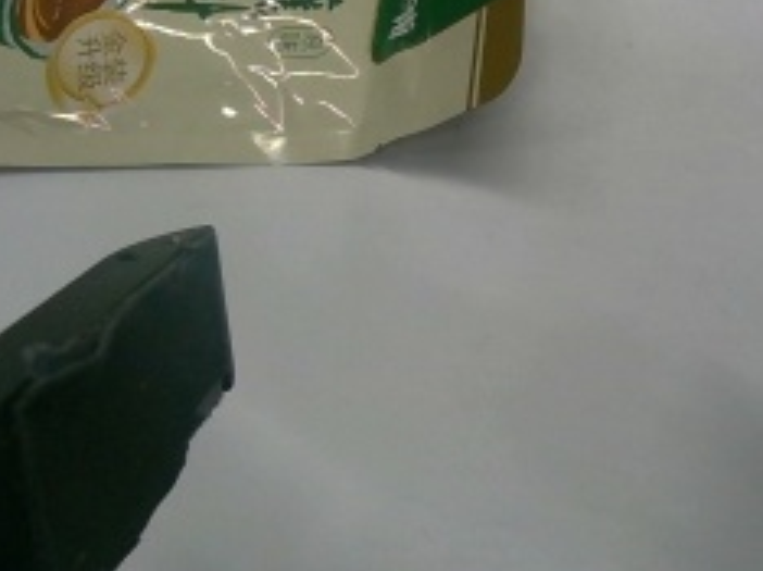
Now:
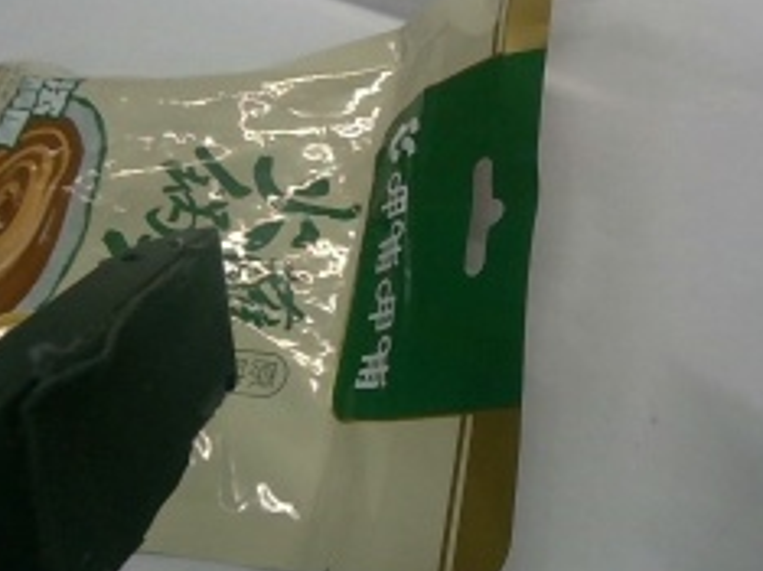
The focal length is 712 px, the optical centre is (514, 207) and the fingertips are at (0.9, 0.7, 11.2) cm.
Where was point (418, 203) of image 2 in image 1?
out of view
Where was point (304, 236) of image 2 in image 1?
out of view
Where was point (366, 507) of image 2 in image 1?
[407, 96]
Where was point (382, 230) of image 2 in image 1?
out of view
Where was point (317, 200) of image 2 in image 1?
out of view
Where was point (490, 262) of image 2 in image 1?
out of view
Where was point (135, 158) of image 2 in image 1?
out of view
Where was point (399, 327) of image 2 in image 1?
out of view
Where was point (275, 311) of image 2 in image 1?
out of view
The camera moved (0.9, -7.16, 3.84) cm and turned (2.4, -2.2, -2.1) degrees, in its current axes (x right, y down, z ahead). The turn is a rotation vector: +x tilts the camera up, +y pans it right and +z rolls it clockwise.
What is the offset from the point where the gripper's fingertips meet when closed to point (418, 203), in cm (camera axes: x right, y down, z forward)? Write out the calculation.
Same point in image 1: out of view, so can't triangulate
Depth ≈ 14.8 cm
Right of the camera = (x - centre x) * depth / focal length = (418 - 514) * 14.8 / 712 = -2.0 cm
Down from the camera = (y - centre y) * depth / focal length = (203 - 207) * 14.8 / 712 = -0.1 cm
From the fingertips = (right, down, depth) - fingertips = (-2.0, -0.1, 14.8) - (0.9, 0.7, 11.2) = (-2.9, -0.8, 3.6) cm
Between the fingers? no
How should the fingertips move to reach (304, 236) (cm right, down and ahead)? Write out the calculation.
Same point in image 1: out of view, so can't triangulate
Depth ≈ 16.2 cm
Right of the camera = (x - centre x) * depth / focal length = (304 - 514) * 16.2 / 712 = -4.8 cm
Down from the camera = (y - centre y) * depth / focal length = (236 - 207) * 16.2 / 712 = 0.7 cm
From the fingertips = (right, down, depth) - fingertips = (-4.8, 0.7, 16.2) - (0.9, 0.7, 11.2) = (-5.7, 0.0, 5.0) cm
Between the fingers? no
